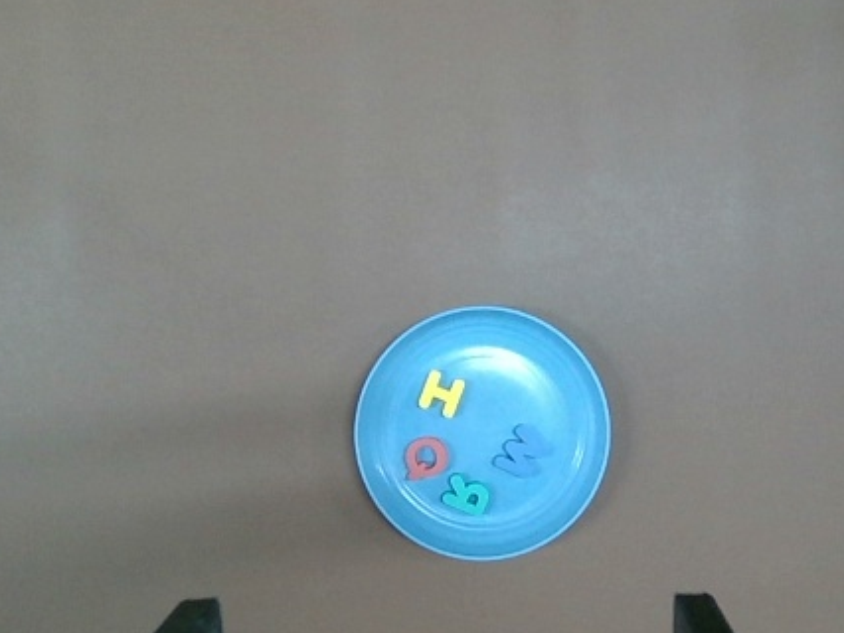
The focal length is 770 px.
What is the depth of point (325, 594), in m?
0.615
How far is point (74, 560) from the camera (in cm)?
61.1
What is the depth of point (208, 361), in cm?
60.9
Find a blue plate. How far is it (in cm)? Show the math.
Position in the image: (481, 412)
Edge pixels: (354, 433), (609, 433)
Apparent span = 609 - 354 = 255 px
Physical span ≈ 19.7 cm
Distance from the camera = focal length × physical span / apparent span = 770 × 19.7 / 255 = 59.5 cm
